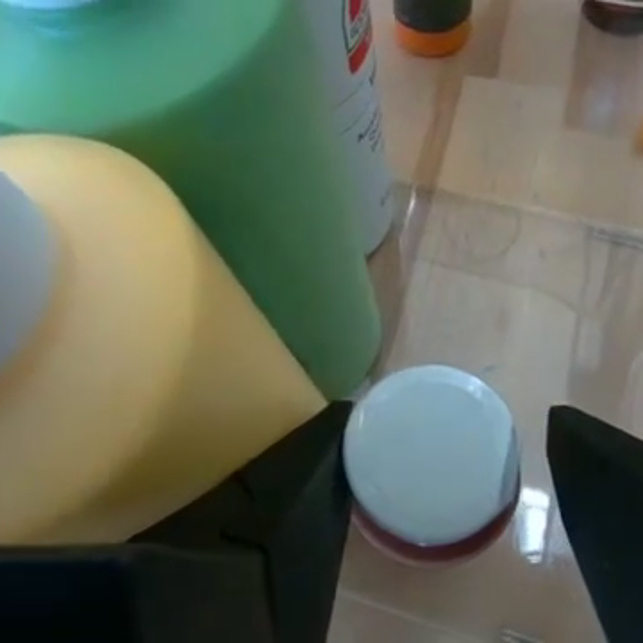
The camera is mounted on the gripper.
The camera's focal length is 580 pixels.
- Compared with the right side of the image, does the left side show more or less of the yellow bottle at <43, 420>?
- more
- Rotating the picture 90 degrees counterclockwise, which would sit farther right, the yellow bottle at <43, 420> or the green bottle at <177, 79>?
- the yellow bottle
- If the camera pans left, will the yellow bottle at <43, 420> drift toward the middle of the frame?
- yes
